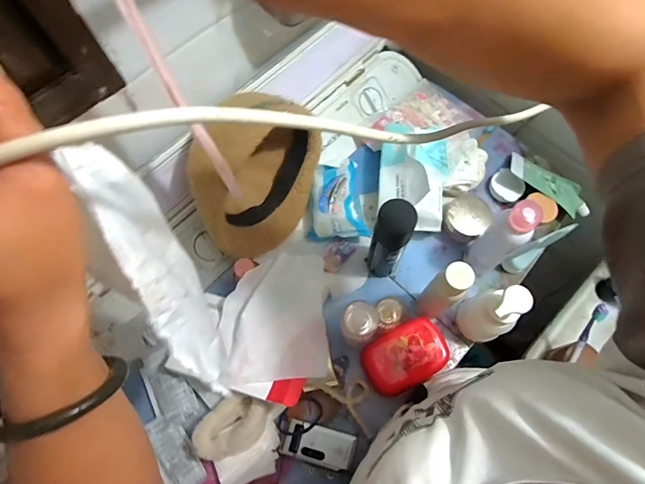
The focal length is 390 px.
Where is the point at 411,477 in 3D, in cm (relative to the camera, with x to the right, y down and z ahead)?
(6.0, 15.8, 25.9)

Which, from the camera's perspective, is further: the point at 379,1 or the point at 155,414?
the point at 155,414

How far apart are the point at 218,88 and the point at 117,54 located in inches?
7.31

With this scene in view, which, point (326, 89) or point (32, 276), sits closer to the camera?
point (32, 276)

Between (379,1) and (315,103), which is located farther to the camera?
(315,103)

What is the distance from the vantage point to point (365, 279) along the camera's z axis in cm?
66.3

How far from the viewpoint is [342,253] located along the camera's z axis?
2.220 feet

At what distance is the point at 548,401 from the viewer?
23.7 centimetres

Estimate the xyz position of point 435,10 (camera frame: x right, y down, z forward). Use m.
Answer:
(0.056, -0.115, 0.197)

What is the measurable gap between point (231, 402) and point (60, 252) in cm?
46.7

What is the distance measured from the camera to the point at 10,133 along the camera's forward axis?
0.514 feet

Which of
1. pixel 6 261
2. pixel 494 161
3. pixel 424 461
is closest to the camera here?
pixel 6 261

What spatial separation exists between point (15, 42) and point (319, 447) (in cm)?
59.3

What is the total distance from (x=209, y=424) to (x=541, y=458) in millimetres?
454

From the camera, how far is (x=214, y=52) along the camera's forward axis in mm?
605

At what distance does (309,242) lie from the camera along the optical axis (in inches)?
26.95

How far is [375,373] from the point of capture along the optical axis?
0.574m

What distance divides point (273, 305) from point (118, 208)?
0.363 metres

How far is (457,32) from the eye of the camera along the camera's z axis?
204mm

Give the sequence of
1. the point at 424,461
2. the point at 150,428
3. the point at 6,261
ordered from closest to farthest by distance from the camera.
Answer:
the point at 6,261 → the point at 424,461 → the point at 150,428

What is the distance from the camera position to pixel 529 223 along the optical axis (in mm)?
496

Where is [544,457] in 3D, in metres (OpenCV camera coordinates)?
(0.128, 0.124, 0.221)

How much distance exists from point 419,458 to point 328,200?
1.491ft
